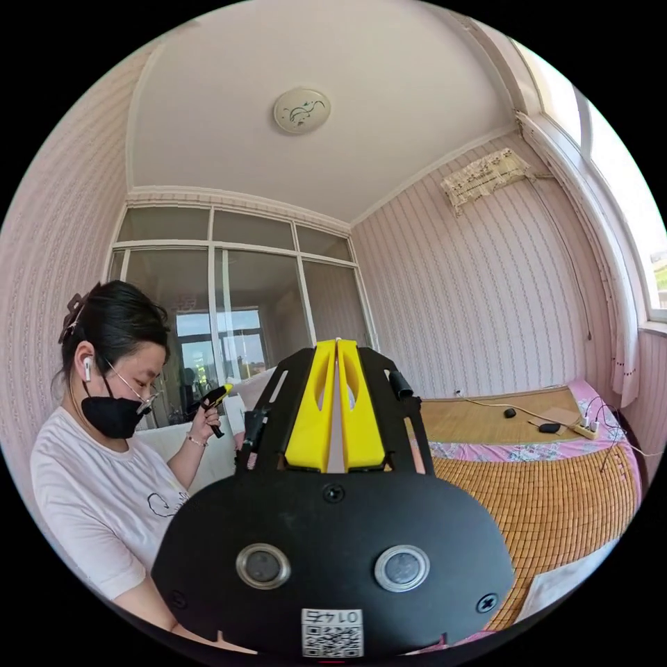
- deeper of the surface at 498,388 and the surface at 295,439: the surface at 498,388
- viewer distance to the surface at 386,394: 7.9 centimetres
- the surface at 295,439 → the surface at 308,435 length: 0.5 centimetres
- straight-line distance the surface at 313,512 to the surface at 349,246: 331.3 centimetres
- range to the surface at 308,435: 6.5 centimetres
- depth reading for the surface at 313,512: 3.9 centimetres
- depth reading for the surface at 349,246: 294.3 centimetres
